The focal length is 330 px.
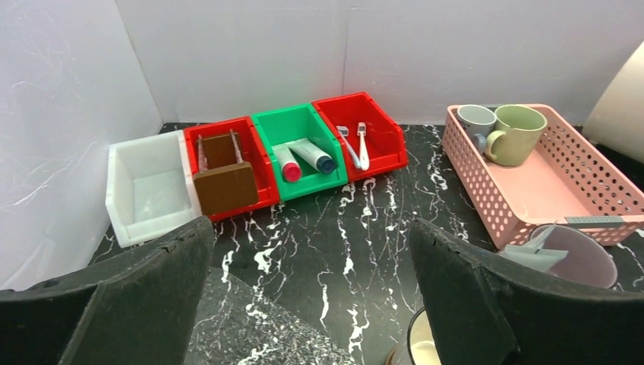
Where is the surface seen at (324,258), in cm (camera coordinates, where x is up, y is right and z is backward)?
(-10.7, 1.3, -48.8)

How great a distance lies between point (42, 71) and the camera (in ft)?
1.35

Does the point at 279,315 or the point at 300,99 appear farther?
the point at 300,99

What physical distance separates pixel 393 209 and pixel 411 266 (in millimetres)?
110

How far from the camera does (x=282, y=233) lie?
1.705ft

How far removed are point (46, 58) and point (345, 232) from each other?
471 millimetres

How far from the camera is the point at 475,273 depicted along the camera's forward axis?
8.8cm

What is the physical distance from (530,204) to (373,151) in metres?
0.29

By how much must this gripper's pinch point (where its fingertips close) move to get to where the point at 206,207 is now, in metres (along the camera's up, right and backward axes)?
(-0.012, -0.146, -0.296)

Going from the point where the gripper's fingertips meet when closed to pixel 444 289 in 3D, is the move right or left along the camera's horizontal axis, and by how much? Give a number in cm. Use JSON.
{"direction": "right", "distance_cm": 4.5}

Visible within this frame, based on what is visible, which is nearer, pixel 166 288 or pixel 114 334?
pixel 114 334

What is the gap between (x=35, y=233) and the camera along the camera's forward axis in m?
0.40

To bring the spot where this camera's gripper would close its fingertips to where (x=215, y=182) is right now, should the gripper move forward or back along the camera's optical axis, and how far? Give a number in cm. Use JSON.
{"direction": "forward", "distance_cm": 28.4}

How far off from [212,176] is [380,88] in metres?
0.42

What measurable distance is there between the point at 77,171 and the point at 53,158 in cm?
4.6

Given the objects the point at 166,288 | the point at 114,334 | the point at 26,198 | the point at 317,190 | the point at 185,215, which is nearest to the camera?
the point at 114,334

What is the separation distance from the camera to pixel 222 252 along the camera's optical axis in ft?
1.62

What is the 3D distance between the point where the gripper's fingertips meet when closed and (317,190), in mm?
400

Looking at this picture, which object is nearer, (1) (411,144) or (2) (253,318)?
(2) (253,318)

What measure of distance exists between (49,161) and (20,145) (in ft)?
0.15

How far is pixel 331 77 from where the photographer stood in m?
0.67

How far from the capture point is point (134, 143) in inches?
21.74

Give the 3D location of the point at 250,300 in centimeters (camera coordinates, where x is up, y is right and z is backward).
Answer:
(-15.4, -8.8, -43.9)

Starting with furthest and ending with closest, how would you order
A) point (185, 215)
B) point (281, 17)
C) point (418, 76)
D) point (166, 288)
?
point (418, 76), point (281, 17), point (185, 215), point (166, 288)

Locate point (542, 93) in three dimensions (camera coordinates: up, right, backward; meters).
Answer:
(0.200, 0.494, -0.708)

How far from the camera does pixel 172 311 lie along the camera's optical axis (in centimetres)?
10.6

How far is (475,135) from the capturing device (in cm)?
58.3
